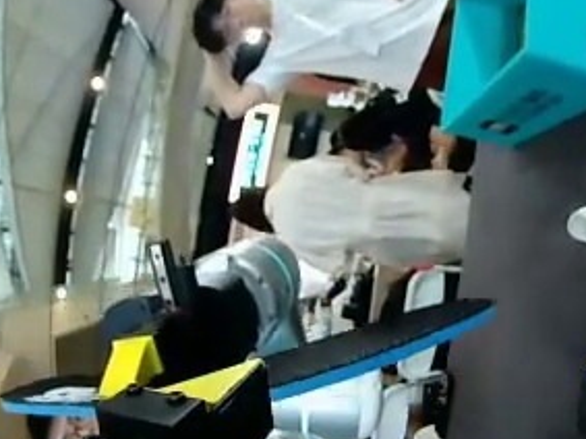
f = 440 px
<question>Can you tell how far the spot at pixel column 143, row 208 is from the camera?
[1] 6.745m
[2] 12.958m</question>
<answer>[1] 6.745m</answer>
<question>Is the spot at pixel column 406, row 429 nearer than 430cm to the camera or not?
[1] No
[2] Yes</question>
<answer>[2] Yes</answer>
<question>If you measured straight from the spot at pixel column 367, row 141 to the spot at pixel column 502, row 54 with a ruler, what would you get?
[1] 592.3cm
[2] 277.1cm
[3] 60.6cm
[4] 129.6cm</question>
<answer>[4] 129.6cm</answer>
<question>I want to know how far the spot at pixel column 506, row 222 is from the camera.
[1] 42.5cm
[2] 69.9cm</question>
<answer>[2] 69.9cm</answer>
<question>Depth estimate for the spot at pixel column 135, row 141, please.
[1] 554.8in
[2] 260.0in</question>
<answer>[2] 260.0in</answer>
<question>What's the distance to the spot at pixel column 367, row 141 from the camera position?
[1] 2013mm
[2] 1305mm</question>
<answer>[1] 2013mm</answer>
